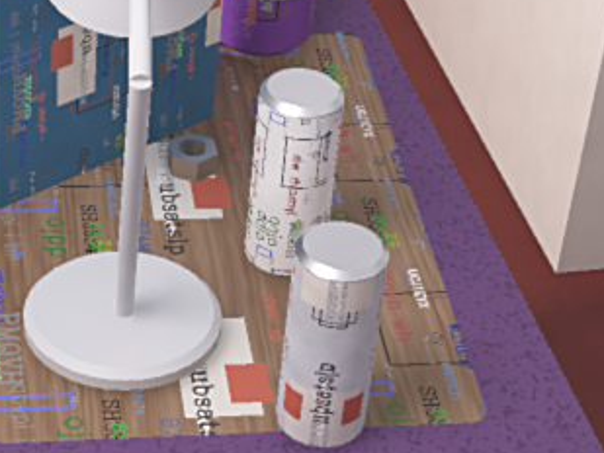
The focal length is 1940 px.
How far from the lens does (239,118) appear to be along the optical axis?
141.7 cm

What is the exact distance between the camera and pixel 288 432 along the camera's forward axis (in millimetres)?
1148

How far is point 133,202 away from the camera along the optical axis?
1109mm

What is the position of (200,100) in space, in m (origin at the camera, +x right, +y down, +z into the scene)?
(-0.073, -0.091, 1.394)

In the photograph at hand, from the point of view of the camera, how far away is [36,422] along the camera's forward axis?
1.15 meters

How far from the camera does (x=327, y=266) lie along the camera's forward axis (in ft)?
3.51

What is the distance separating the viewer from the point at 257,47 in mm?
1476

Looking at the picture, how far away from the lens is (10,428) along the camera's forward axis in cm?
114.0

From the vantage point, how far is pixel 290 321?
1.11 m

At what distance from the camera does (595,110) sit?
2.52 meters
